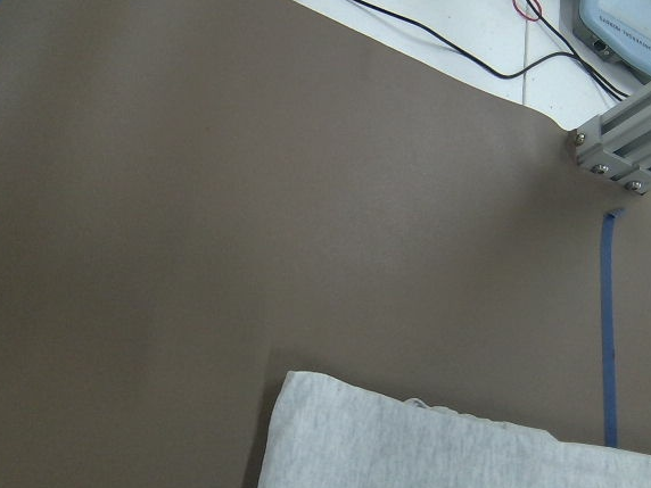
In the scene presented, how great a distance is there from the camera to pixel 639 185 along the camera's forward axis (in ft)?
1.251

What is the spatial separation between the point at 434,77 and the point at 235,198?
0.573 feet

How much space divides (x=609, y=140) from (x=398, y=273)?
0.604 feet

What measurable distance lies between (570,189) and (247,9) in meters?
0.249

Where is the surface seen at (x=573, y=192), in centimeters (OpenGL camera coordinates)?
(17.4, 3.6, -37.2)

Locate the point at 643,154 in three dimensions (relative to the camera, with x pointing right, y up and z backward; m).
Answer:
(0.216, 0.061, -0.357)

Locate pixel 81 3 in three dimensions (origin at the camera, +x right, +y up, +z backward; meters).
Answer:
(-0.130, 0.128, -0.284)

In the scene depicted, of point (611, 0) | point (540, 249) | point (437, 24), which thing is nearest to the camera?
point (540, 249)

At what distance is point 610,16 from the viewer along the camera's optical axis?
0.620 m

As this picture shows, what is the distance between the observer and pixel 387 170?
12.62 inches

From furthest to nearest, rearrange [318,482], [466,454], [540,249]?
[540,249] > [466,454] > [318,482]

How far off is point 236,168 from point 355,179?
0.070 m

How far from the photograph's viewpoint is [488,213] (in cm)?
33.8

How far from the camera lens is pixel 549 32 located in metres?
0.617

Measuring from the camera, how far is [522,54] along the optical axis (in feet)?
1.919

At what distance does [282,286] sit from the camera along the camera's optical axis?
0.883ft

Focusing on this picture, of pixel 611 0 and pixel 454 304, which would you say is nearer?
pixel 454 304

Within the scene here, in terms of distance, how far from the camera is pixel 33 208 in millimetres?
238

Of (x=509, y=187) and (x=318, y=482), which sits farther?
(x=509, y=187)

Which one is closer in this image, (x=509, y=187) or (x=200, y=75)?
(x=200, y=75)

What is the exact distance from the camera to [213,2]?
31.7 centimetres

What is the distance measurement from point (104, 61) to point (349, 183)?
14.5 centimetres

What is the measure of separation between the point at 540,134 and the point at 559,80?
0.851 feet
